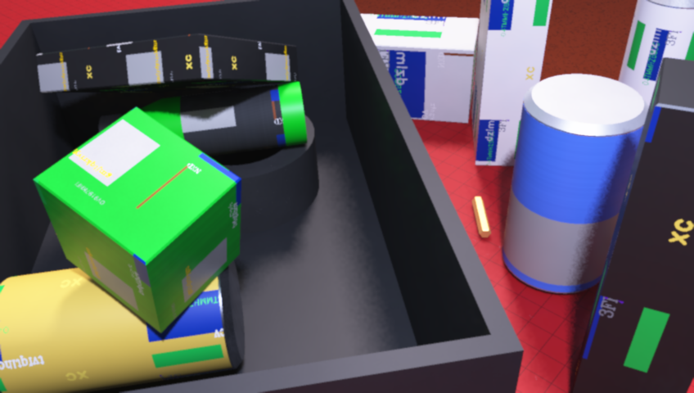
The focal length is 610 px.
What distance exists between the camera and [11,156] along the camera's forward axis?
1.350ft

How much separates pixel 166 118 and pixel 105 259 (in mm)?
161

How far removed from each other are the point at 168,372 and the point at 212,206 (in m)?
0.108

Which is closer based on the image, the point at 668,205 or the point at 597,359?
the point at 668,205

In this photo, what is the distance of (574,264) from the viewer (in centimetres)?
36.3

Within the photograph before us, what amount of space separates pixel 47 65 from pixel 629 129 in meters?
0.355

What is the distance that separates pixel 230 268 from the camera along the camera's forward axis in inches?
12.97

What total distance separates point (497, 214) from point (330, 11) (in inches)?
8.49

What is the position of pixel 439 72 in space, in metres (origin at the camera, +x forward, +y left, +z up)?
(0.531, -0.081, 0.108)

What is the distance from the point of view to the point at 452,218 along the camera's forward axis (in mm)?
259

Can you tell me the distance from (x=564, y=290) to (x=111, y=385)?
266mm

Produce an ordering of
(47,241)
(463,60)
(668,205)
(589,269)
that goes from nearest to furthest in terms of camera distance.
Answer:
(668,205) < (589,269) < (47,241) < (463,60)

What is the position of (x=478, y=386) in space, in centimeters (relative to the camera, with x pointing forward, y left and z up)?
(21.1, -4.5, -6.5)

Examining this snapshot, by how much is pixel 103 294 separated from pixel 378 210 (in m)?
0.199

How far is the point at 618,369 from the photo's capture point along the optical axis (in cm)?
28.9

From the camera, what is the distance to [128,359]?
0.304 m

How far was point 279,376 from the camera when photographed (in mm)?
199

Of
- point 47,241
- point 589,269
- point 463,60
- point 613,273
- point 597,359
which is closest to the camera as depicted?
point 613,273

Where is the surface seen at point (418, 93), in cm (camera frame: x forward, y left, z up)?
(54.8, -6.4, 9.2)

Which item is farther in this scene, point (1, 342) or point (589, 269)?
point (589, 269)

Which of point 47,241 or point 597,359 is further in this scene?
point 47,241

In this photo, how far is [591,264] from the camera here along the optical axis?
366mm

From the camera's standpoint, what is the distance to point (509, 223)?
384mm
